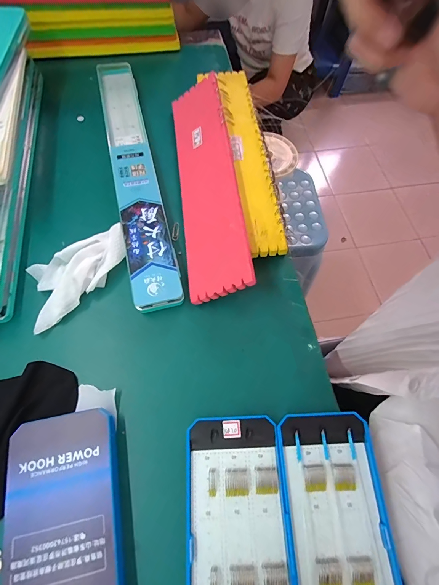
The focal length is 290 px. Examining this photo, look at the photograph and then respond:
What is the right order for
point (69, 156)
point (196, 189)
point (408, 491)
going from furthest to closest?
point (69, 156) → point (196, 189) → point (408, 491)

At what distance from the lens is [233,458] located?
0.28m

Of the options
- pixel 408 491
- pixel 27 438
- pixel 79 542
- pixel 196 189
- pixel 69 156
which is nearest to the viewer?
pixel 79 542

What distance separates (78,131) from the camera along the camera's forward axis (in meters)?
0.47

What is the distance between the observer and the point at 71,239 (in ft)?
1.23

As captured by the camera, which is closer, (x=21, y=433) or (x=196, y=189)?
(x=21, y=433)

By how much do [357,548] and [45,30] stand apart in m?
0.84

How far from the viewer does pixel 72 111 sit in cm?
49.8

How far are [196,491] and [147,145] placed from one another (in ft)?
1.45

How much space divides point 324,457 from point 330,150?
1.75 m

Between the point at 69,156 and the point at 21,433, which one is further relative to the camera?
the point at 69,156

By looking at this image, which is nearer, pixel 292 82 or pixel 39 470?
pixel 39 470

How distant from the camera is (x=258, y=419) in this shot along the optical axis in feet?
0.94

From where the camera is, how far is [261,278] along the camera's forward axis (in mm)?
365

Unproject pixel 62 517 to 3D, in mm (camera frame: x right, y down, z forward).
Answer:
(-130, 187, 242)

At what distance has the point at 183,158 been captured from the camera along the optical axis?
425mm

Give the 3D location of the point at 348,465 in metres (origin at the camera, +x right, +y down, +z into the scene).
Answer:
(0.123, 0.164, 0.276)

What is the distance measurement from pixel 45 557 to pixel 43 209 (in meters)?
0.37

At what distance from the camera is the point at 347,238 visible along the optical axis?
1367 mm

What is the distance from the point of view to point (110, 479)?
0.25 m

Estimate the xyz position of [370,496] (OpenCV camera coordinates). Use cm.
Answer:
(14.0, 18.8, 26.9)

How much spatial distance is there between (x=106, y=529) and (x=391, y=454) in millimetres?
284

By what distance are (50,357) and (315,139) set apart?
70.39 inches
